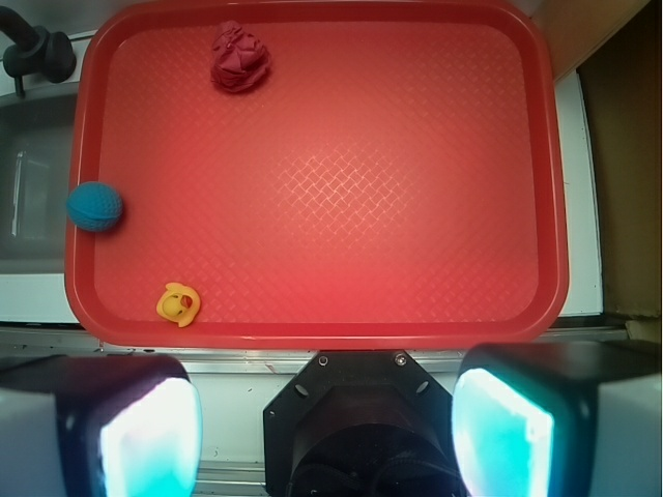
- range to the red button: not found
- can see the small yellow rubber duck: yes
- point column 55, row 228 observed depth: 306 mm
- Euclidean point column 249, row 112–point column 279, row 61: 53 mm
